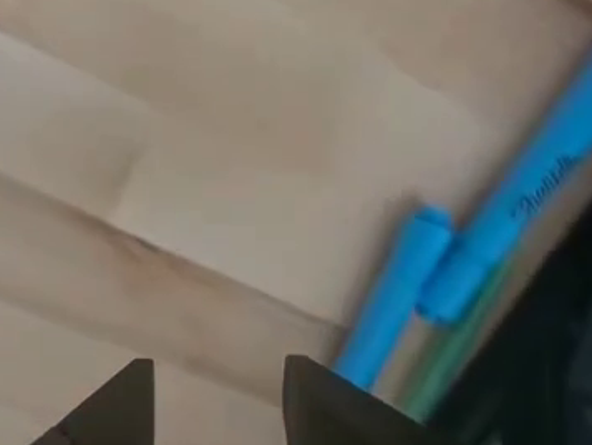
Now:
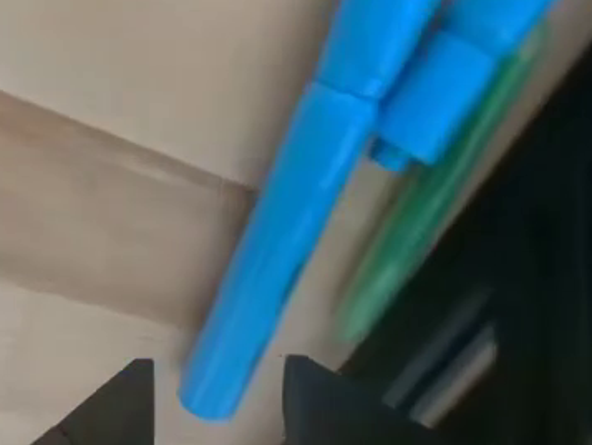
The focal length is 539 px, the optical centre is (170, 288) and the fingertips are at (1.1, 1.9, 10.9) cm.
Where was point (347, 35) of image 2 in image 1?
[402, 253]
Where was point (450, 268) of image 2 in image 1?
[470, 387]
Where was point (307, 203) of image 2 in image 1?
[380, 338]
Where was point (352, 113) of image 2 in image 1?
[405, 291]
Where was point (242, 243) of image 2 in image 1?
[339, 358]
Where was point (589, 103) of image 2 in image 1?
[548, 294]
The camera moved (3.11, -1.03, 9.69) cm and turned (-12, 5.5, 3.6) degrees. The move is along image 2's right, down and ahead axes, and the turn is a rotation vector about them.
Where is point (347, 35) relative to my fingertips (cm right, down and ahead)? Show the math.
Same point in image 1: (402, 253)
Lens distortion: small
With the camera's turn undone = (402, 253) rotated by (12, -5.5, -3.6) degrees = (344, 127)
Parallax in y = 127 - 35 = 92 px
Pixels from centre = 127 - 288 = -161 px
Depth = (focal length * move down - pixels from centre * move ahead) / parallax = (539 * (-1.03) - (-161) * 9.69) / 92 = (-555.17 - (-1560.09)) / 92 = 1004.92 / 92 = 10.9 cm
Right of the camera = (x - centre x) * depth / focal length = (347 - 170) * 10.9 / 539 = 3.6 cm
Down from the camera = (y - centre y) * depth / focal length = (35 - 288) * 10.9 / 539 = -5.1 cm
From the fingertips = (right, down, depth) - fingertips = (3.6, -5.1, 10.9) - (1.1, 1.9, 10.9) = (2.5, -7.0, 0.0) cm
Would closing now pinch that exact spot? no
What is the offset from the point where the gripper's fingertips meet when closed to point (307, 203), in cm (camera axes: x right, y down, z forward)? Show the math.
Same point in image 1: (380, 338)
Lens distortion: small, but the point shifts too little to triangulate reliably
Depth ≈ 11.9 cm
Right of the camera = (x - centre x) * depth / focal length = (307 - 170) * 11.9 / 539 = 3.0 cm
Down from the camera = (y - centre y) * depth / focal length = (203 - 288) * 11.9 / 539 = -1.9 cm
From the fingertips = (right, down, depth) - fingertips = (3.0, -1.9, 11.9) - (1.1, 1.9, 10.9) = (1.9, -3.8, 1.0) cm
Would closing now pinch that exact spot? no
